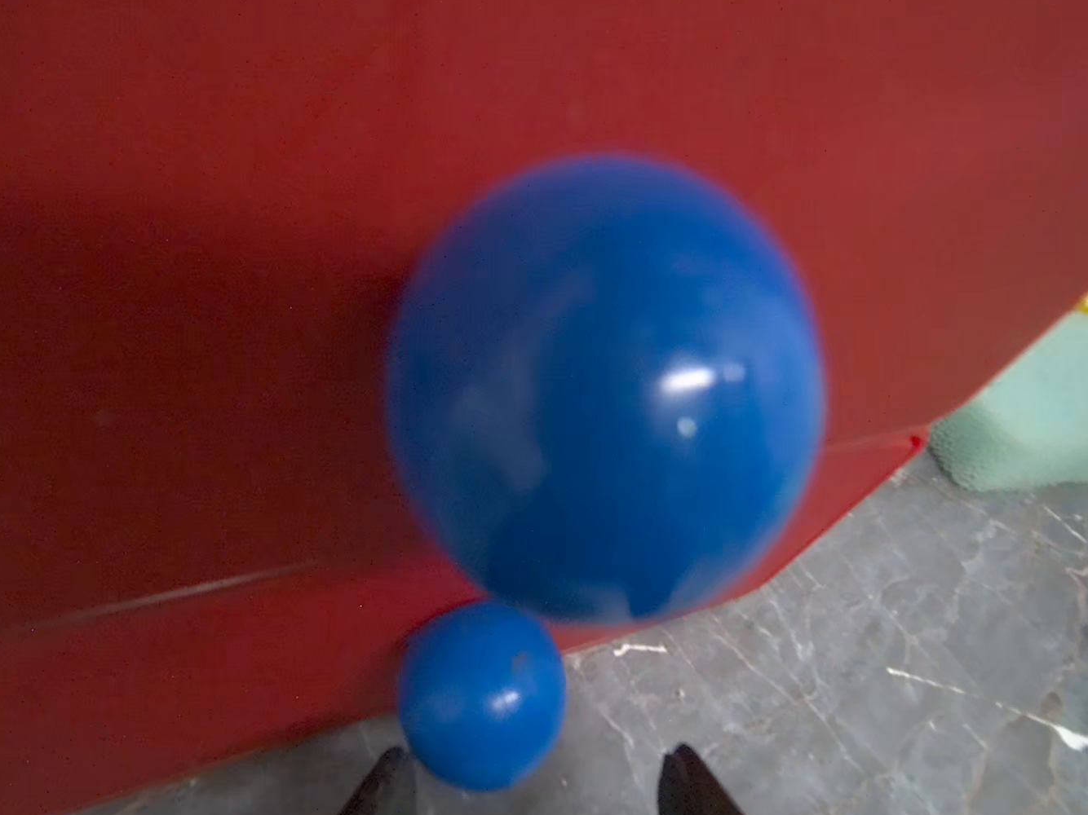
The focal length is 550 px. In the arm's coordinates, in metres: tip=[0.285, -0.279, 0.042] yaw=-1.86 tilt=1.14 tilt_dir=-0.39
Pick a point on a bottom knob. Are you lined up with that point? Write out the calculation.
Bottom knob: pixel (483, 697)
Going straight down, the gripper lands at: (535, 767)
Error right in the picture ≈ -0.011 m
Error up in the picture ≈ 0.007 m
Picture right, in the arm's axes = (cos(yaw), sin(yaw)) = (cos(-1.86), sin(-1.86)) = (-0.285, -0.958)
Picture up, in the arm's axes = (-sin(yaw), cos(yaw)) = (0.958, -0.285)
Move = error right · picture right + error up · picture up = -0.011 · (-0.285, -0.958) + 0.007 · (0.958, -0.285) = (0.010, 0.009) m
Target = tip + move = (0.285, -0.279) + (0.010, 0.009) = (0.295, -0.270) m
Distance to move = √(0.010² + 0.009²) = 0.013 m
Lined up (within 0.02 m)? 0.013 < 0.02, so yes
